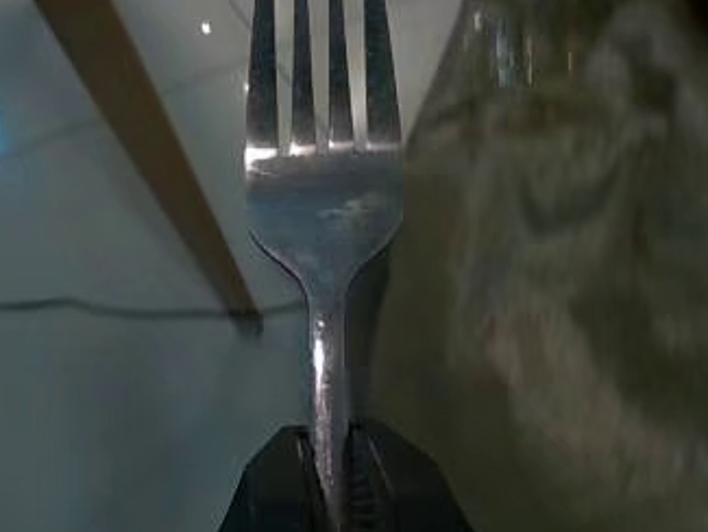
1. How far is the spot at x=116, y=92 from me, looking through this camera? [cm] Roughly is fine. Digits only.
59
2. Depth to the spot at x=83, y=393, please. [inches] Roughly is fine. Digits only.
34
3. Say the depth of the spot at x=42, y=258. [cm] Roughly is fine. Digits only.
95
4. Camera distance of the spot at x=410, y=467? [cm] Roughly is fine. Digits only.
10
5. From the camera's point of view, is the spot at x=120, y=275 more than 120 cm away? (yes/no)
no
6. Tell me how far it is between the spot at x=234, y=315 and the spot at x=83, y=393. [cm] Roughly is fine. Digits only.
17
